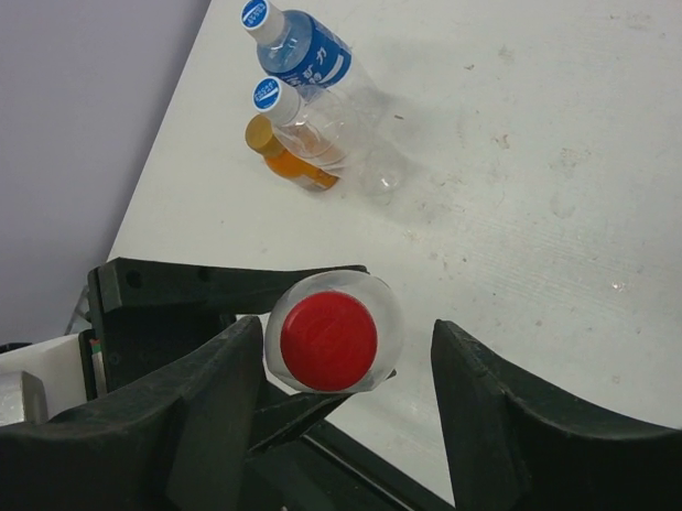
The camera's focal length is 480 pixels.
**Is the blue-and-white bottle cap located at column 278, row 101 within 2 inches of the gripper's line of approach?
A: Yes B: No**
B

**How far in front of the end effector tip, along its axis, is the blue-and-white bottle cap located at column 278, row 101?
A: 9.7 inches B: 5.7 inches C: 3.3 inches D: 16.6 inches**
A

**Which way, and how far, should the hand shift sideways to be centered on the gold cap located at column 256, row 131?
A: 3.8 inches left B: 3.8 inches right**
A

**Estimate the left/right move needed to align the gripper with the small orange bottle located at column 291, row 173.
A: 2.6 inches right B: 2.6 inches left**
B

**Is the blue-labelled bottle located at column 304, row 55 to your left, gripper-wise?
A: Yes B: No**
A

**how much to nudge the hand left or right for the red cap located at column 329, row 330
Give it in inches.**
0.2 inches left.

